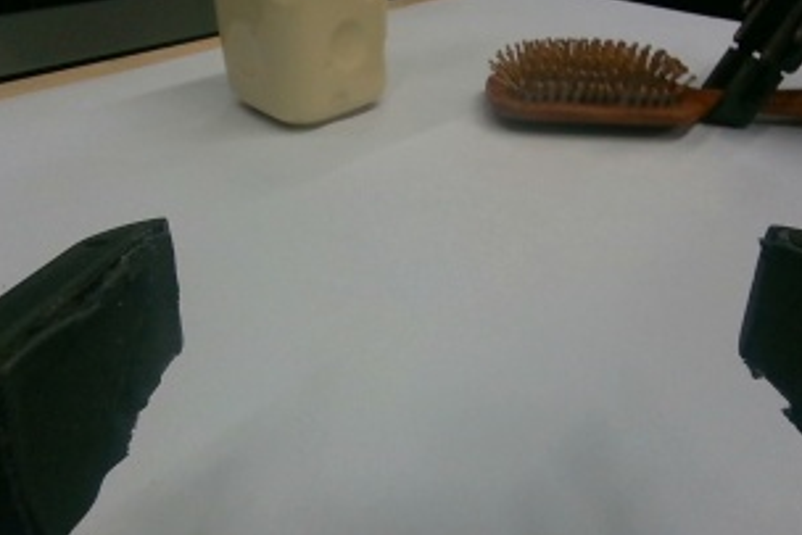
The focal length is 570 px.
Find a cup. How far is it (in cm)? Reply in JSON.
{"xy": [299, 14], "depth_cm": 30.5}
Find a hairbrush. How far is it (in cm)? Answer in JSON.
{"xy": [592, 83], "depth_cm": 34.3}
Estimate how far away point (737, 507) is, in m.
0.154
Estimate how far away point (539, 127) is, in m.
0.356
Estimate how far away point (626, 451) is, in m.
0.167
